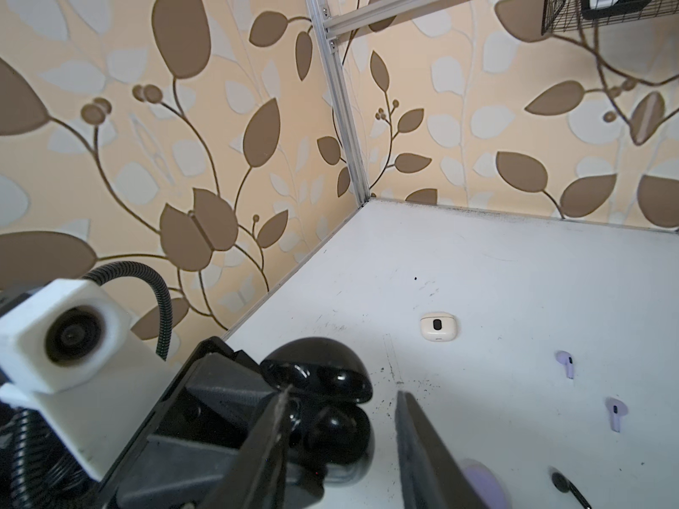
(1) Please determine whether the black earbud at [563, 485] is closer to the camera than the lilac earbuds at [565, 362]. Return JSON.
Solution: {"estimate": true}
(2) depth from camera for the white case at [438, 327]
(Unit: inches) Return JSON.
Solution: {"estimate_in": 17.3}
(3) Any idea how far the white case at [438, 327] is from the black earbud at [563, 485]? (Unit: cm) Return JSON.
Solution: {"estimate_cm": 20.1}
